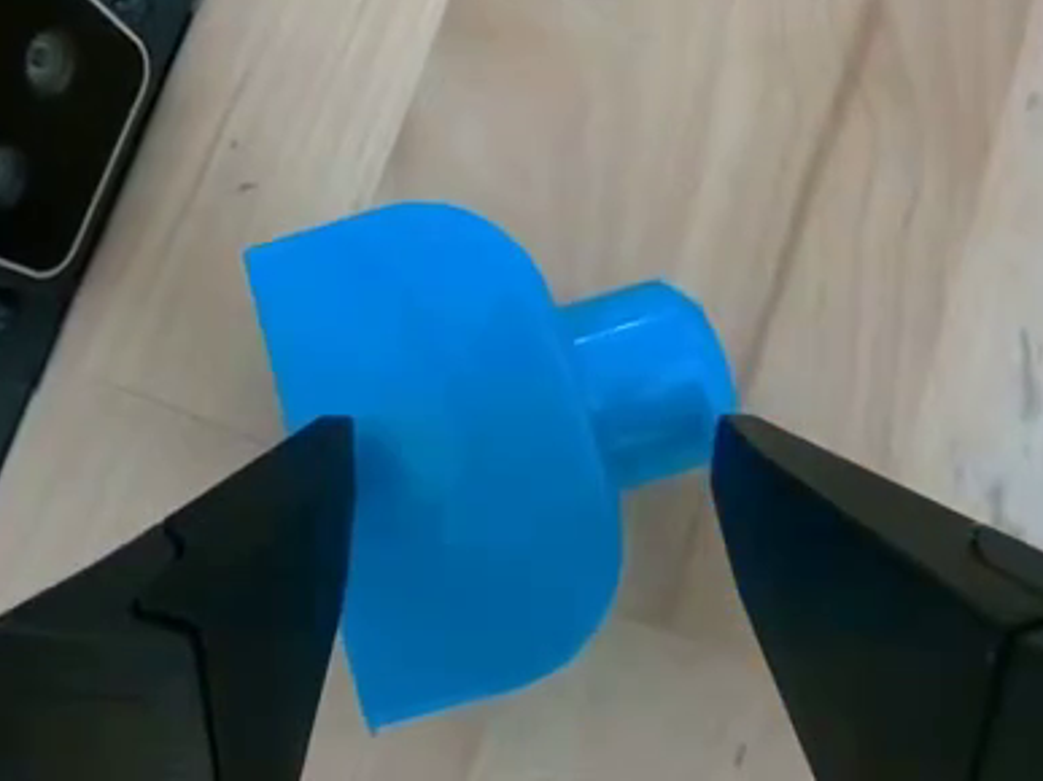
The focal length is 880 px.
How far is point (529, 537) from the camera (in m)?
0.105
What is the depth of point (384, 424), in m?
0.109
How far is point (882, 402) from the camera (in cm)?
13.4
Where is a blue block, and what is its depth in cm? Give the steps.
Location: (446, 445)
Endpoints: (456, 205), (575, 655)
Size in the image = sqrt((575 - 456)^2 + (655 - 205)^2) = 465 px
Real size: about 5.7 cm
Depth = focal length * real size / size in the image = 880 * 5.7 / 465 = 10.8 cm
